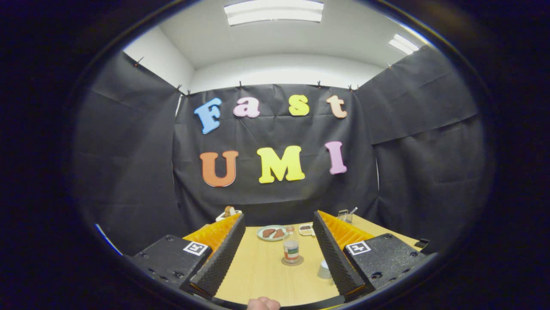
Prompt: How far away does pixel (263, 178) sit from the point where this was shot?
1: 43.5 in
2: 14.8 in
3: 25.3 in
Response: 1

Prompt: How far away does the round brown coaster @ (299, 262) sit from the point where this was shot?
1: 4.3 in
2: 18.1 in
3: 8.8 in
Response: 2

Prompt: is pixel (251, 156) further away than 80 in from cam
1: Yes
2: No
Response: 2

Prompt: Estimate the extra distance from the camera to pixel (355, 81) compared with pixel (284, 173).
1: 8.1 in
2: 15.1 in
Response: 2

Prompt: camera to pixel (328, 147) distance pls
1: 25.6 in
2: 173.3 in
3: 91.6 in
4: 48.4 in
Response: 4

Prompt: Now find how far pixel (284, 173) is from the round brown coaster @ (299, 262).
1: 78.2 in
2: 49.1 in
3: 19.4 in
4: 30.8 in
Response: 4

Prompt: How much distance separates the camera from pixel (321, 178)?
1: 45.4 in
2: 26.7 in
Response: 1

